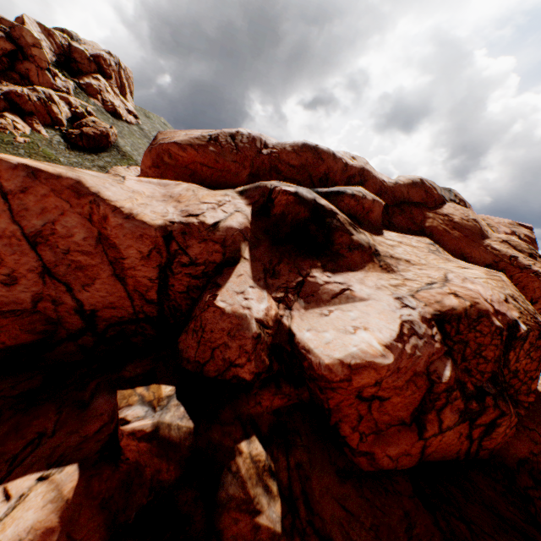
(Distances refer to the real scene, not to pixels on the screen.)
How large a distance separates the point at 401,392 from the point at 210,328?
9.47 metres

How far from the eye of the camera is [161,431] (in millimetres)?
10578

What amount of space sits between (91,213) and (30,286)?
5.18m

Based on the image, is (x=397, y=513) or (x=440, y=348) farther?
(x=440, y=348)

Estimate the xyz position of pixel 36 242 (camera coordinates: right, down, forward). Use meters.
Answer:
(-12.73, -1.54, 14.73)

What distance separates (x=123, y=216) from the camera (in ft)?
49.0

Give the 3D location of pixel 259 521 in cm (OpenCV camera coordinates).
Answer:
(-42, 916, 989)

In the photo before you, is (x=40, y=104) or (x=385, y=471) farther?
(x=40, y=104)

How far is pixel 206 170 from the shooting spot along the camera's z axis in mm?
23750

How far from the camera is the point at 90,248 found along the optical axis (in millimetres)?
15492

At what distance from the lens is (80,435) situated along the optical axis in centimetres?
1159

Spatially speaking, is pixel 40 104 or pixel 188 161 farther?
pixel 40 104

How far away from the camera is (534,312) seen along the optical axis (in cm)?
1673

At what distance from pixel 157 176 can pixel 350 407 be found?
981 inches

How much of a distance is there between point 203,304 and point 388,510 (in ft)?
40.1

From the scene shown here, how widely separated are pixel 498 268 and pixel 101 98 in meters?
82.6

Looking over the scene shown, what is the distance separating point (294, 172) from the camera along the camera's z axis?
24.0 meters

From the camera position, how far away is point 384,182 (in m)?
26.4

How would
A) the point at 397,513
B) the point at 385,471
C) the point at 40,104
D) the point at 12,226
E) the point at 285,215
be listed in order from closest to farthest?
the point at 397,513 < the point at 385,471 < the point at 12,226 < the point at 285,215 < the point at 40,104

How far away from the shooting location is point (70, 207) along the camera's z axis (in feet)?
50.0

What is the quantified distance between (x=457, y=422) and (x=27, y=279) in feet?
76.9

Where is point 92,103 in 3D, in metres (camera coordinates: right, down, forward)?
(-40.00, -37.53, 60.81)

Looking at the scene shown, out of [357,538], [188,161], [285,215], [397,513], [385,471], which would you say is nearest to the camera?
[357,538]
